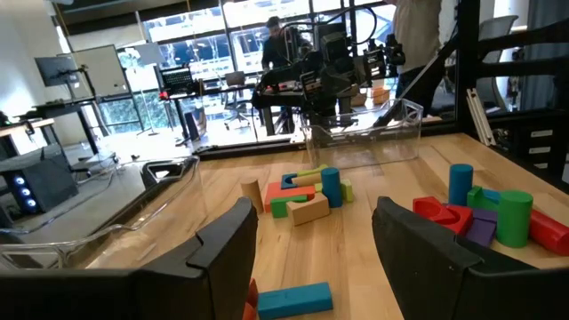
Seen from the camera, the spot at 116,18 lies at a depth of 3.261 m.
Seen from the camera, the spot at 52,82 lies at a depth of 2.947 m.
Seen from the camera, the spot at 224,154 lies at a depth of 0.756 m.
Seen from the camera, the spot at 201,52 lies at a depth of 3.139 m.
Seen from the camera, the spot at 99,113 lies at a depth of 3.277 m.
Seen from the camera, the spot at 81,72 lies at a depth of 3.166 m.
